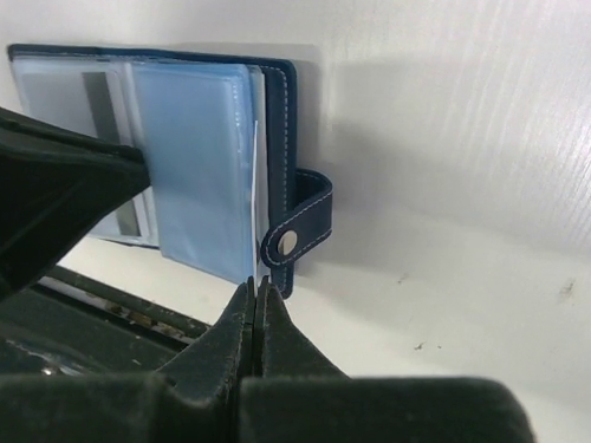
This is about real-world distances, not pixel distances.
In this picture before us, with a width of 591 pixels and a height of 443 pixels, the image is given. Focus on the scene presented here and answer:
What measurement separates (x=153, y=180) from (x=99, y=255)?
88 mm

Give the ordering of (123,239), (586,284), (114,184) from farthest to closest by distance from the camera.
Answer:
1. (123,239)
2. (114,184)
3. (586,284)

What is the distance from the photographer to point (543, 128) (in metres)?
0.159

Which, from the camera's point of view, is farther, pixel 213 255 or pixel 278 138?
pixel 213 255

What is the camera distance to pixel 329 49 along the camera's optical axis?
6.85 inches

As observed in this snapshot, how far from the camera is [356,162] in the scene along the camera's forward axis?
0.619 ft

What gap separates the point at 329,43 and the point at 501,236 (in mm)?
98

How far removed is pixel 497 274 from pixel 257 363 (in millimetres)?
134

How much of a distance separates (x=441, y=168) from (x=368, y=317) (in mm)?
81

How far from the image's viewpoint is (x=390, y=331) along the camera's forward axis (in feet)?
0.715

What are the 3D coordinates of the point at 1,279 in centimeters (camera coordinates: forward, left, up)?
(16.7, 10.9, -2.2)

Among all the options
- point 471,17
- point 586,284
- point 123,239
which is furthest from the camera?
point 123,239

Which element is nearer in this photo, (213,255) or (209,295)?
(213,255)

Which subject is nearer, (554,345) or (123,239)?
(554,345)

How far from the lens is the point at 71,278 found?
0.982ft

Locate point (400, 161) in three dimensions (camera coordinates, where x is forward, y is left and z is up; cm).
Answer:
(18.2, -4.0, 2.3)

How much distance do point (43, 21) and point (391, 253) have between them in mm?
196

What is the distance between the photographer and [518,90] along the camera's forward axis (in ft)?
0.515

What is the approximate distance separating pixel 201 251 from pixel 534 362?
154mm

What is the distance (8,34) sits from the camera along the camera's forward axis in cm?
22.9

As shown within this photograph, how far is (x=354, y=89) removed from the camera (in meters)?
0.177

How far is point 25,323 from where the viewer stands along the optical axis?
34.1 cm

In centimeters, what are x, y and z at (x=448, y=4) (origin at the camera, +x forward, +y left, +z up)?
(15.4, -5.0, 7.1)
